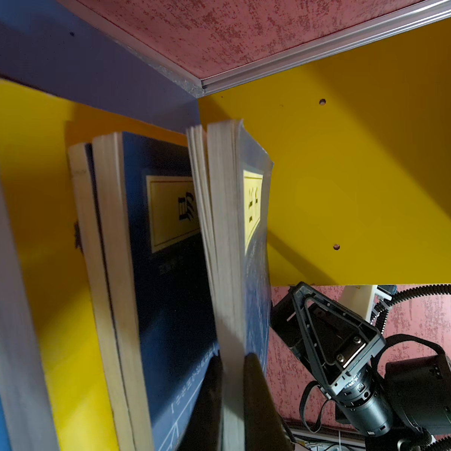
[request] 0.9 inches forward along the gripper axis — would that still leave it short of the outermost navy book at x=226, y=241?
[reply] no
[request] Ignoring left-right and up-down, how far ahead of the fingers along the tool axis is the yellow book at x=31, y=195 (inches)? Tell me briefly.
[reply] The yellow book at x=31, y=195: 0.7 inches.
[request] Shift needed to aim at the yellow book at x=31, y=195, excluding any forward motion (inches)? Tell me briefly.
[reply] Just 2.6 inches left and 2.3 inches up.
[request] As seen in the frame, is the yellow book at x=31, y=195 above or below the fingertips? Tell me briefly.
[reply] The yellow book at x=31, y=195 appears above the fingertips in the frame.
